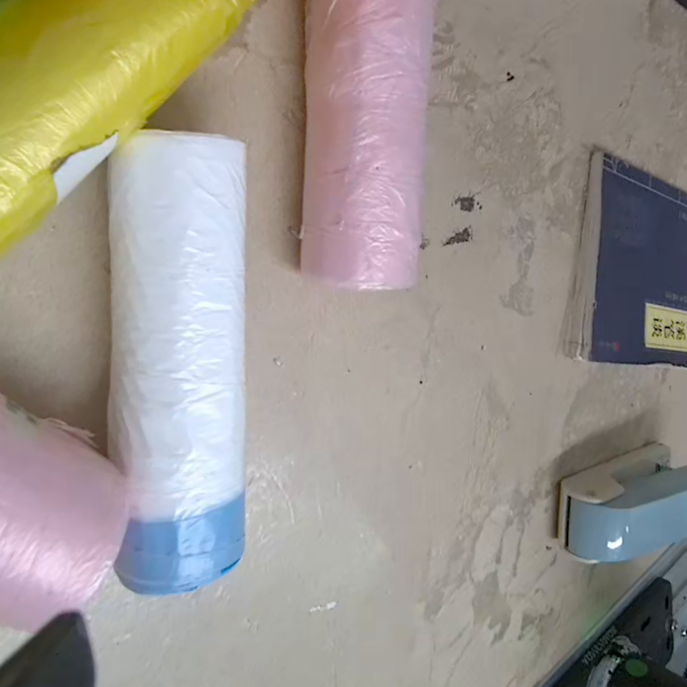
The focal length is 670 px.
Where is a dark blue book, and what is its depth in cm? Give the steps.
Position in the image: (640, 296)
Endpoints: (641, 364), (665, 183)
Size in pixels = √((665 − 641)² + (364 − 183)²) = 183 px
Actual size ≈ 12.6 cm
Depth = focal length × actual size ÷ size in pixels = 670 × 12.6 ÷ 183 = 46.1 cm
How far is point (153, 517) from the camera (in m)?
0.22
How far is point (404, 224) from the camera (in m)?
0.27
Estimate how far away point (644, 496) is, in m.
0.43
